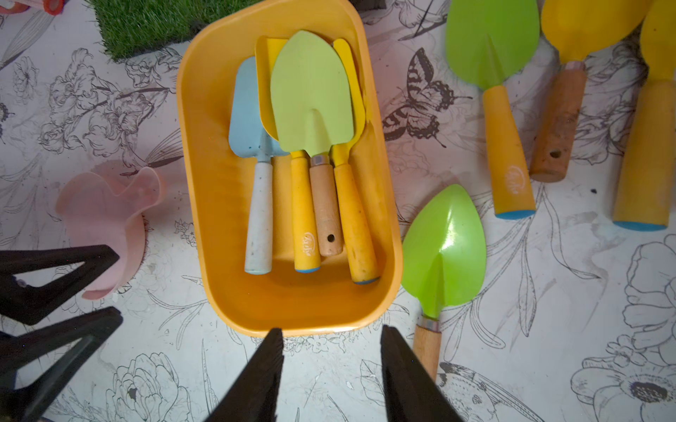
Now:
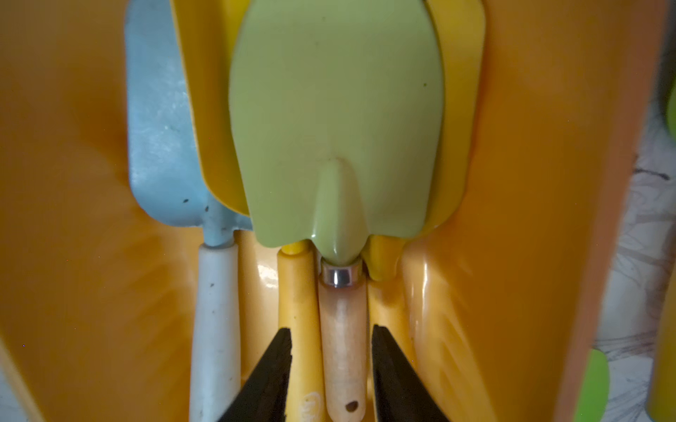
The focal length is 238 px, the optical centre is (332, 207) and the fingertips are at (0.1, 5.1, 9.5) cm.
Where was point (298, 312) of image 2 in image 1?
[300, 185]
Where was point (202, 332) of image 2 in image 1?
[254, 200]
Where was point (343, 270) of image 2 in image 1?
[318, 156]
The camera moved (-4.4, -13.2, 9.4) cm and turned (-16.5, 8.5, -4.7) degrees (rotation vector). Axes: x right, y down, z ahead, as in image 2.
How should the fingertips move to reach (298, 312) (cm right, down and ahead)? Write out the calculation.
In image 1: (300, 185)
Lens distortion: small
With the camera's turn undone = (300, 185) rotated by (16.5, -8.5, 4.7) degrees = (264, 105)
Parallax in y = 105 − 312 = -207 px
Pixels from centre = 105 − 207 = -102 px
Depth = (focal length × move down − pixels from centre × move ahead) ÷ parallax = (238 × (-13.2) − (-102) × 9.4) ÷ (-207) = (-3141.6 − (-958.8)) ÷ (-207) = -2182.8 ÷ (-207) = 10.5 cm
Right of the camera ≈ -1.5 cm
Down from the camera ≈ 4.4 cm
From the fingertips = (right, down, depth) − fingertips = (-1.5, 4.4, 10.5) − (0.1, 5.1, 9.5) = (-1.6, -0.7, 1.0) cm
Between the fingers? maybe
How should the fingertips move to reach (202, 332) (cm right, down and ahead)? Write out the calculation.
In image 1: (254, 200)
Lens distortion: small
With the camera's turn undone = (254, 200) rotated by (16.5, -8.5, 4.7) degrees = (210, 117)
Parallax in y = 117 − 332 = -215 px
Pixels from centre = 117 − 207 = -90 px
Depth = (focal length × move down − pixels from centre × move ahead) ÷ parallax = (238 × (-13.2) − (-90) × 9.4) ÷ (-215) = (-3141.6 − (-846)) ÷ (-215) = -2295.6 ÷ (-215) = 10.7 cm
Right of the camera ≈ -5.9 cm
Down from the camera ≈ 5.3 cm
From the fingertips = (right, down, depth) − fingertips = (-5.9, 5.3, 10.7) − (0.1, 5.1, 9.5) = (-6.0, 0.2, 1.2) cm
Between the fingers? no
